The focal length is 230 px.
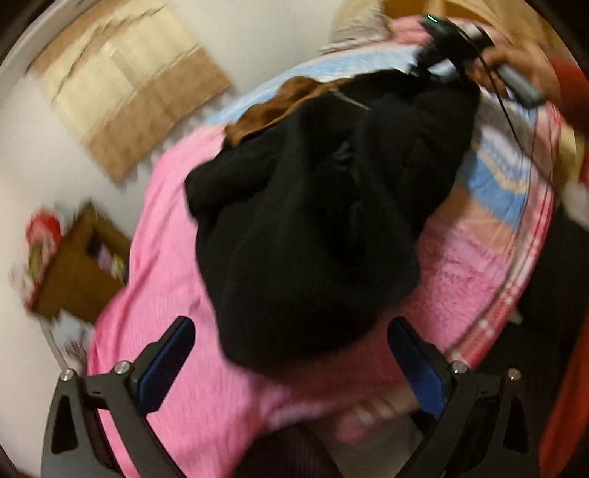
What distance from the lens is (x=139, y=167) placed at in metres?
1.71

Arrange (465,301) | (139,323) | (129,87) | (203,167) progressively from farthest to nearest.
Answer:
(129,87) > (203,167) > (139,323) > (465,301)

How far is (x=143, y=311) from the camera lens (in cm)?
22.6

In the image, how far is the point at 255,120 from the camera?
363mm

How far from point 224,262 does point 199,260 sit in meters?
0.04

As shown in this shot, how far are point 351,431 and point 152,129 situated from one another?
2230mm

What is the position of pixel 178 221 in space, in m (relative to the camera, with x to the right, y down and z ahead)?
(-0.197, -0.032, 0.358)

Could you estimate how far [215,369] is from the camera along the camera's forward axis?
140 mm

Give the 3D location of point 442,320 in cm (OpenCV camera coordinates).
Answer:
(9.0, 4.8, 11.3)

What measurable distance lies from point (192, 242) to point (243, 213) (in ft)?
0.32

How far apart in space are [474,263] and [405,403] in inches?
3.90

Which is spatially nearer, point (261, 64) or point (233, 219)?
point (233, 219)

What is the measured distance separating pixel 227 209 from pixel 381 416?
10.09 inches

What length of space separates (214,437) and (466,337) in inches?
6.61

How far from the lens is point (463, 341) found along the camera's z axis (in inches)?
3.92

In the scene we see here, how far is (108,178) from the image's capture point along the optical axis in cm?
156.8

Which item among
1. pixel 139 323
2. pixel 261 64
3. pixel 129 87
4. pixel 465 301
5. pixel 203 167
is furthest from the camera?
pixel 261 64

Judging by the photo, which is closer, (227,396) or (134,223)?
(227,396)

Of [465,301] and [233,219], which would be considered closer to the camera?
[465,301]

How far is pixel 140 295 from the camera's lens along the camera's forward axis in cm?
25.6

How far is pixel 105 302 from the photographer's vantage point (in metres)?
1.06

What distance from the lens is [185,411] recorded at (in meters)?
0.12

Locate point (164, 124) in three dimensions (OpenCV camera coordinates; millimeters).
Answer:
(-1120, -1021, 1618)
